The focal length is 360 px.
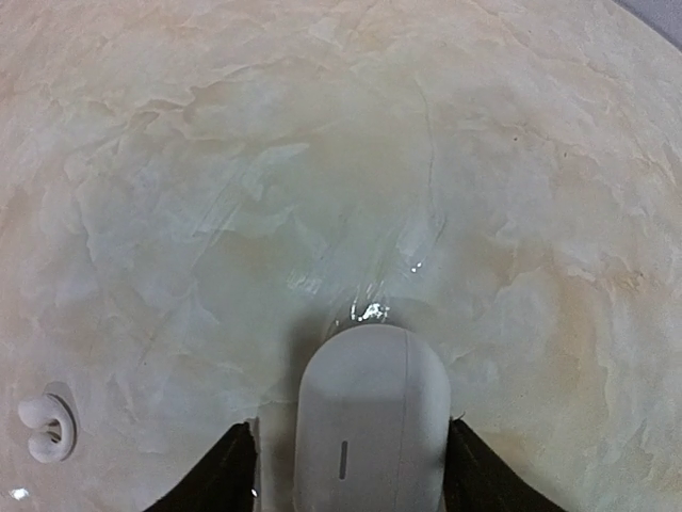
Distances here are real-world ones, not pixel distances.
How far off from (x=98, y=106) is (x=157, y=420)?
142 millimetres

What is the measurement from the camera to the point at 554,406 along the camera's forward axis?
98 millimetres

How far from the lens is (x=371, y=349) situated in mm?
86

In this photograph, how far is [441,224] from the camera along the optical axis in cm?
11.5

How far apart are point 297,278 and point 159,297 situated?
0.161 feet

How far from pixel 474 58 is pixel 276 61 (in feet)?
0.275

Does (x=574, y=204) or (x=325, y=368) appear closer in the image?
(x=325, y=368)

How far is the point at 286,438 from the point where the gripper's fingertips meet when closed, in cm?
2.0

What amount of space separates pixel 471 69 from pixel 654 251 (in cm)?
10.6

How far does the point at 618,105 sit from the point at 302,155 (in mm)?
147

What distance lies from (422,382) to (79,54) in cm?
23.4

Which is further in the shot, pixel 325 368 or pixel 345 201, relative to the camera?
pixel 345 201

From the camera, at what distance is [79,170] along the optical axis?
12.8 cm

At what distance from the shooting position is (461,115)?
12.5 centimetres

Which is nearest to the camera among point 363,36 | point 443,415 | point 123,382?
point 443,415

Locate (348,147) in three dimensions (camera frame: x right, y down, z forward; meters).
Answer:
(0.002, -0.037, 0.123)

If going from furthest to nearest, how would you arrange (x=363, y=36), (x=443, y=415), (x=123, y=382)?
(x=363, y=36) > (x=123, y=382) > (x=443, y=415)

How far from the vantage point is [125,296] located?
0.113 meters

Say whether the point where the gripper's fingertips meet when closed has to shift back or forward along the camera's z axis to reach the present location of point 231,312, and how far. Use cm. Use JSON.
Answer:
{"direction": "forward", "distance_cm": 1.8}

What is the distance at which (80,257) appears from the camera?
0.118 metres

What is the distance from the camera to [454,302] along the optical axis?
4.28 inches

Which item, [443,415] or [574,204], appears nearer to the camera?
[443,415]

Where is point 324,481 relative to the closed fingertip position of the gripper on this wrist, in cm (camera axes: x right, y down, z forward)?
(-0.6, 0.1, -1.8)

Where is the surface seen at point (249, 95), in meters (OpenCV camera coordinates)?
(-0.037, -0.063, 0.131)

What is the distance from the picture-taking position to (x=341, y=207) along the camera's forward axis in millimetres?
118

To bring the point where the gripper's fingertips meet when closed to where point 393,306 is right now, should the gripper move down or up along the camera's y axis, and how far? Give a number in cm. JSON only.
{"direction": "up", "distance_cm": 3.7}

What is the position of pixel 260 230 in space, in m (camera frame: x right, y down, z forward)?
(-0.027, -0.008, 0.117)
